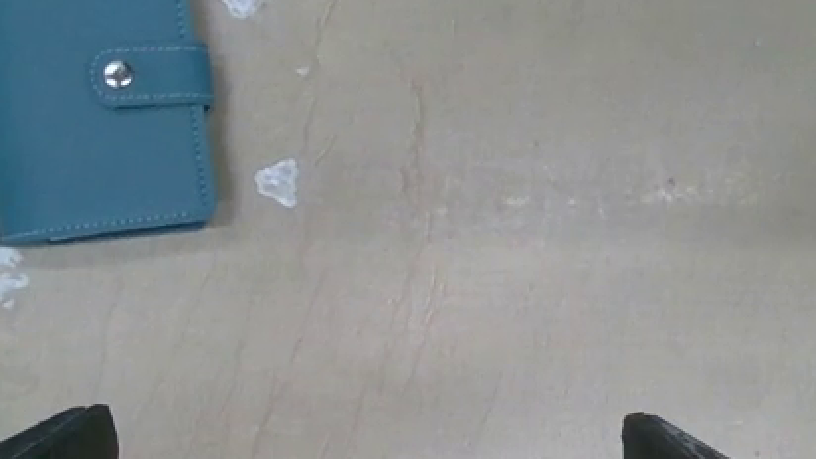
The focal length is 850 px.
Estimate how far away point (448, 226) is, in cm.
32.1
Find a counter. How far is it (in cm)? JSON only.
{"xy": [666, 167], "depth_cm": 32.5}
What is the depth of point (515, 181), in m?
0.322
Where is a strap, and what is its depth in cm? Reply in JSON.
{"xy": [157, 76], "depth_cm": 28.9}
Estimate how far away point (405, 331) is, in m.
0.321
